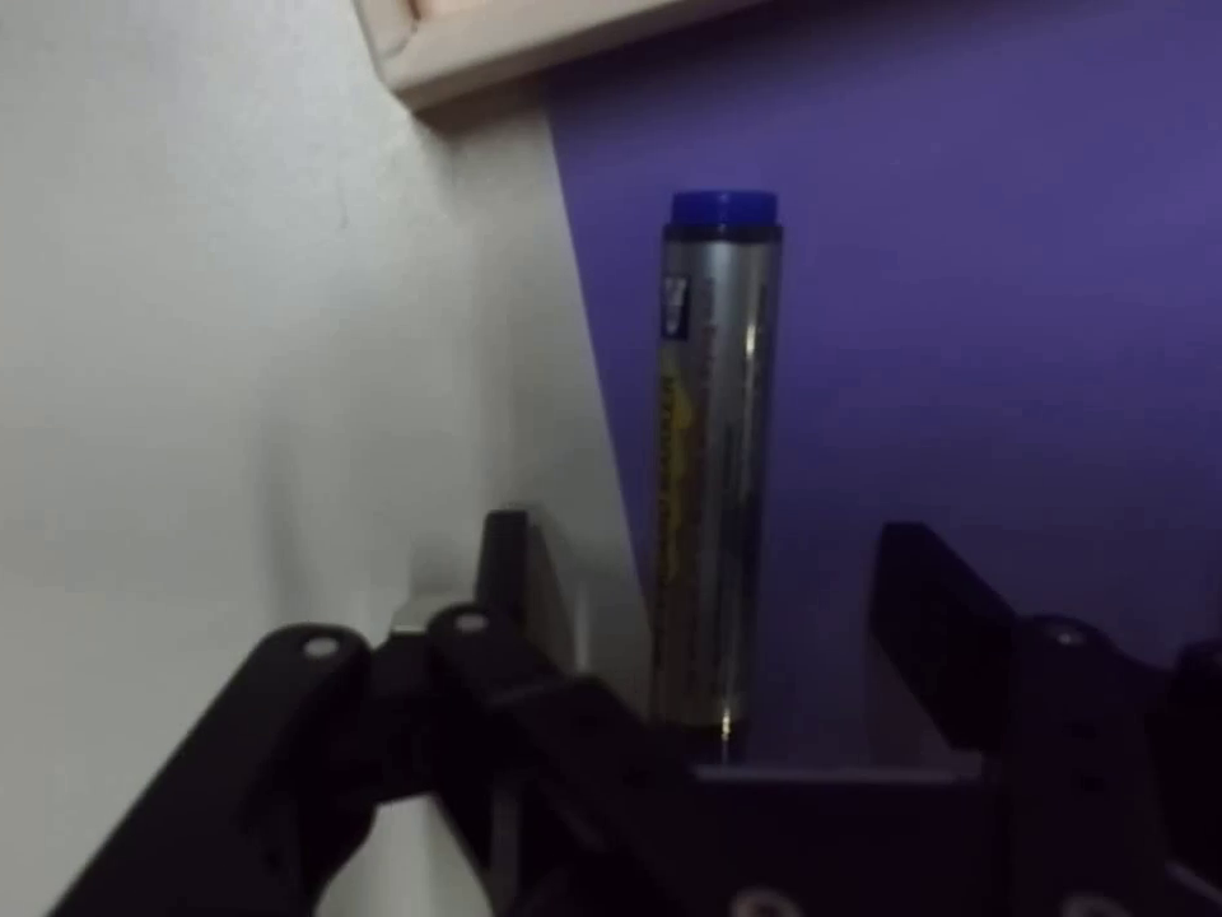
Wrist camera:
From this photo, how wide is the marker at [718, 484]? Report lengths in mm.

17 mm

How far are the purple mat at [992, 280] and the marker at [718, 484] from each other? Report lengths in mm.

62 mm

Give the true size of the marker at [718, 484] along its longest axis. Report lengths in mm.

89 mm

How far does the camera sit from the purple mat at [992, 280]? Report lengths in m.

0.163 m

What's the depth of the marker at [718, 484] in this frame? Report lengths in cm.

15.0 cm

